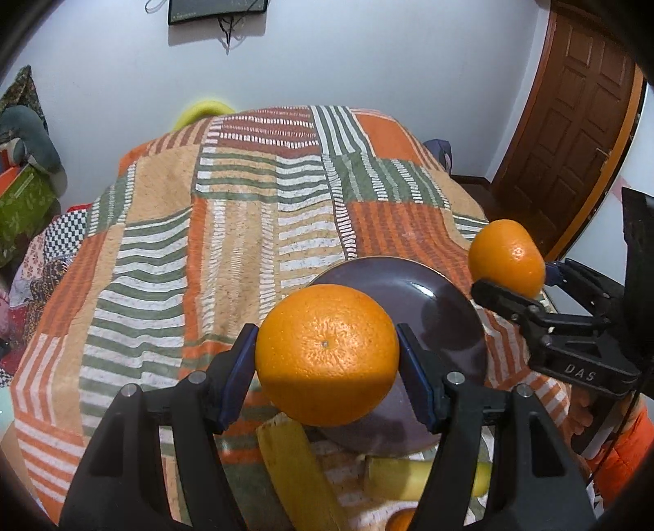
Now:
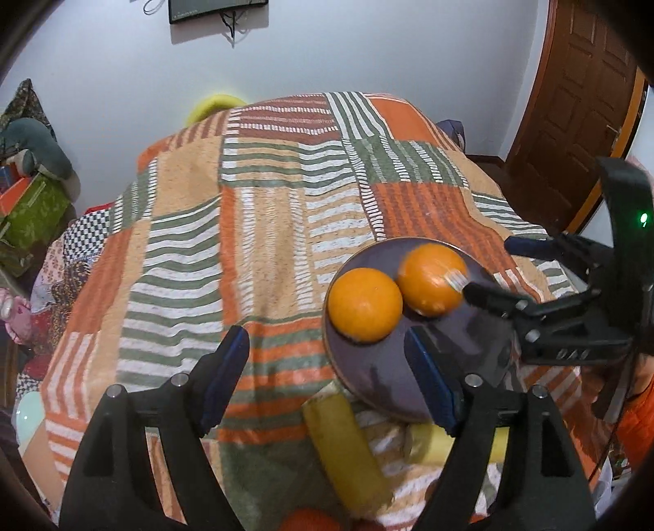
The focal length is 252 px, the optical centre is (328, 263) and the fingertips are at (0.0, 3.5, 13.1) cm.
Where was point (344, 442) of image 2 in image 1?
[299, 469]
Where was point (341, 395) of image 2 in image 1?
[296, 422]
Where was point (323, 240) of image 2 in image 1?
[292, 258]
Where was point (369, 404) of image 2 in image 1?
[325, 434]
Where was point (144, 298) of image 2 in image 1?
[110, 306]
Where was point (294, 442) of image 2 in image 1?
[248, 466]
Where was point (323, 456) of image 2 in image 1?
[277, 483]
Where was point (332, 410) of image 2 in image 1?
[286, 437]
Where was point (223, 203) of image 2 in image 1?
[194, 214]
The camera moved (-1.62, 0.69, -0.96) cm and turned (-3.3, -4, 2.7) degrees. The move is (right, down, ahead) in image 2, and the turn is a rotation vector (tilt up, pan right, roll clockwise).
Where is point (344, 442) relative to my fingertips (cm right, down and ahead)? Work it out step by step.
In image 1: (299, 469)
Lens distortion: too large to triangulate
Depth: about 14.1 cm
Right of the camera: about 1.2 cm
Down from the camera: about 12.3 cm
From the fingertips = (right, down, depth) - fingertips = (1.2, 12.3, 14.1) - (0.0, 3.5, 13.1) = (1.2, 8.8, 1.0) cm
If I closed now, would that point be between the fingertips? no
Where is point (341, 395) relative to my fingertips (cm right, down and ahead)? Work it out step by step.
In image 1: (296, 422)
Lens distortion: too large to triangulate
Depth: about 16.8 cm
Right of the camera: about 1.0 cm
Down from the camera: about 9.7 cm
From the fingertips = (right, down, depth) - fingertips = (1.0, 9.7, 16.8) - (0.0, 3.5, 13.1) = (1.0, 6.2, 3.7) cm
If I closed now, would that point be between the fingertips? no
